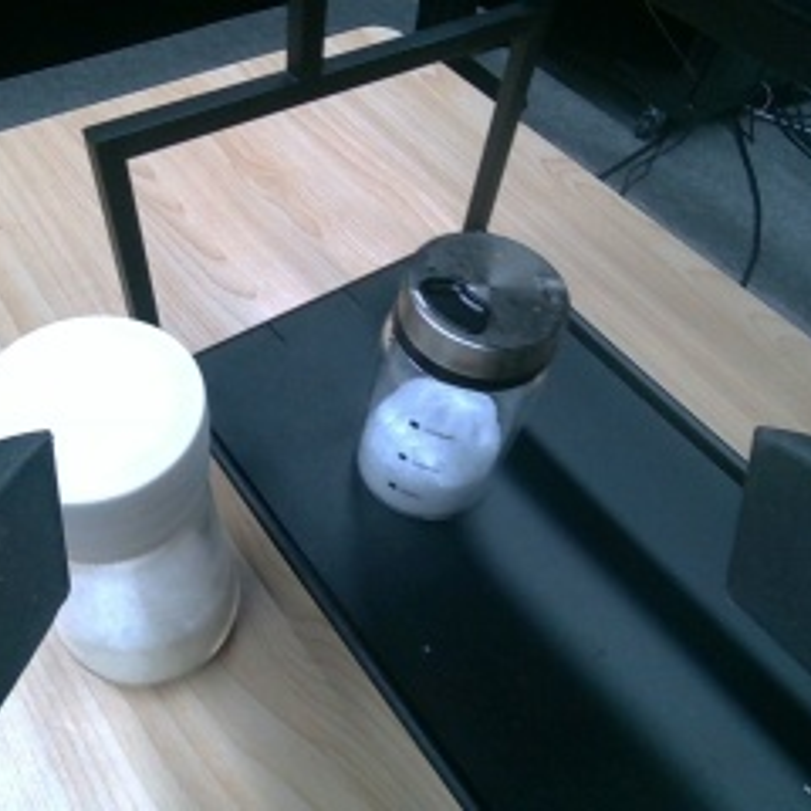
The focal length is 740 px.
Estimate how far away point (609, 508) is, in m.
0.316
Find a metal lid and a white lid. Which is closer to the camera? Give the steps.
Metal lid: at (481, 305), depth ≈ 23.0 cm
White lid: at (99, 380), depth ≈ 17.7 cm
Comparison: 17.7 < 23.0
Answer: white lid
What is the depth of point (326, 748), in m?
0.266
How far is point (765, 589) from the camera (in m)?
0.084
